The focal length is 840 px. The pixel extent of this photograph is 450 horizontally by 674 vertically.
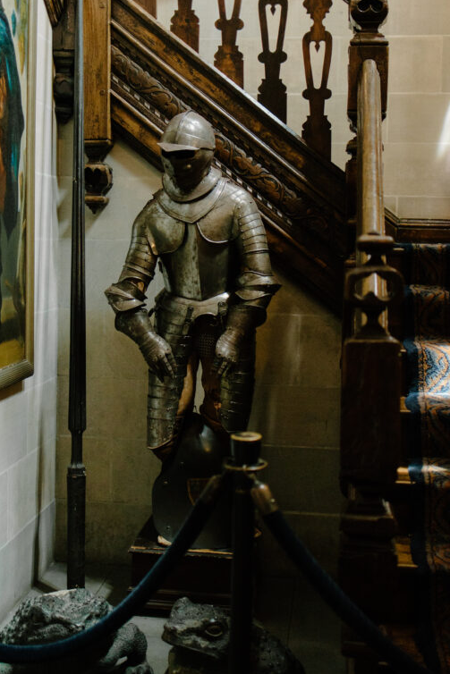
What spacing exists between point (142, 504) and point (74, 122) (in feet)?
6.14

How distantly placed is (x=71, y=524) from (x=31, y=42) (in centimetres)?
204

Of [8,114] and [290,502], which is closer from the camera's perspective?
[8,114]

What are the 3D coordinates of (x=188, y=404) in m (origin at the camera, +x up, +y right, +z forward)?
(-0.29, -0.16, 3.60)

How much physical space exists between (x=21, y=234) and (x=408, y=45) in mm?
2762

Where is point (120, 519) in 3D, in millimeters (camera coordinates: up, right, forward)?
(-897, -515, 4176)

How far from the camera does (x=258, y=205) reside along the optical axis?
12.5ft

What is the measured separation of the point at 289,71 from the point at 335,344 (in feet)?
6.51

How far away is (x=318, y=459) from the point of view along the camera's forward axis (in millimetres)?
4063

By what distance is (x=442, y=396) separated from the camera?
305 centimetres

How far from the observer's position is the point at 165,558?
192 centimetres

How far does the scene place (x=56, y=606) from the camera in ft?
9.53

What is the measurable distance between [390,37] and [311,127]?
1539mm

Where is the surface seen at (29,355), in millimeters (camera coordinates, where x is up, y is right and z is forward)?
(-79, -845, 3642)

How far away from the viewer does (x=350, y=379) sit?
214 cm

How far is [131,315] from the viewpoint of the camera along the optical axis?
3.44m

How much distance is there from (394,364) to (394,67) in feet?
11.1

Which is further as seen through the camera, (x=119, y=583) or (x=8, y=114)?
(x=119, y=583)

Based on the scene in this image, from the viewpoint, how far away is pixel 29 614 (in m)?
2.88

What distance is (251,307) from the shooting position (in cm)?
339
